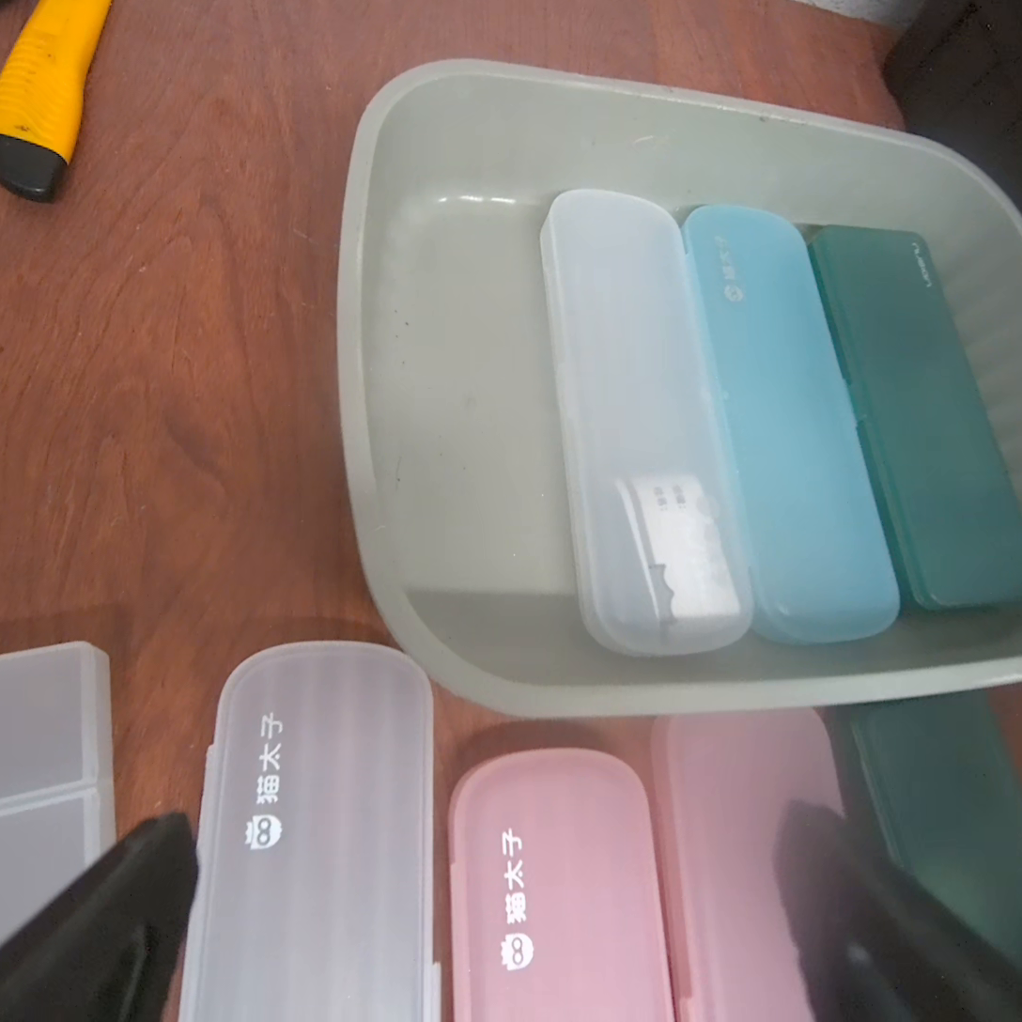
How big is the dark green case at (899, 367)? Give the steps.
Actual size ≈ 19.2 cm
Endpoints: (852, 228), (981, 605)
Size in the image = √((981 − 852)² + (605 − 228)²) = 398 px
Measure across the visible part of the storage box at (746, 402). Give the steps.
Actual size ≈ 26.0 cm
Endpoints: (734, 100), (760, 706)
Size in the image = √((760 − 734)² + (706 − 100)²) = 607 px
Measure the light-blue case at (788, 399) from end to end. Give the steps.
Actual size ≈ 21.3 cm
Endpoints: (754, 209), (832, 641)
Size in the image = √((832 − 754)² + (641 − 209)²) = 439 px
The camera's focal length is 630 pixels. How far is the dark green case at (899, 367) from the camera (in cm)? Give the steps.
Depth = focal length × actual size / size in the image = 630 × 19.2 / 398 = 30.4 cm
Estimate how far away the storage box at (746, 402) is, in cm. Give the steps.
Depth = focal length × actual size / size in the image = 630 × 26.0 / 607 = 27.0 cm
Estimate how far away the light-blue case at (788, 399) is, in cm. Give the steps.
Depth = focal length × actual size / size in the image = 630 × 21.3 / 439 = 30.6 cm
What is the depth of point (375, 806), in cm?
21.6
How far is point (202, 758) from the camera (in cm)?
22.2
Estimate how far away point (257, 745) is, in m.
0.212
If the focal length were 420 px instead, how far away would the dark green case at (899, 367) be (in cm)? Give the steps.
Depth = focal length × actual size / size in the image = 420 × 19.2 / 398 = 20.3 cm
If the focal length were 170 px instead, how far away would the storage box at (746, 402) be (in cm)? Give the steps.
Depth = focal length × actual size / size in the image = 170 × 26.0 / 607 = 7.3 cm
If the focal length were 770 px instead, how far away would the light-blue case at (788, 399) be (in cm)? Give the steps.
Depth = focal length × actual size / size in the image = 770 × 21.3 / 439 = 37.4 cm
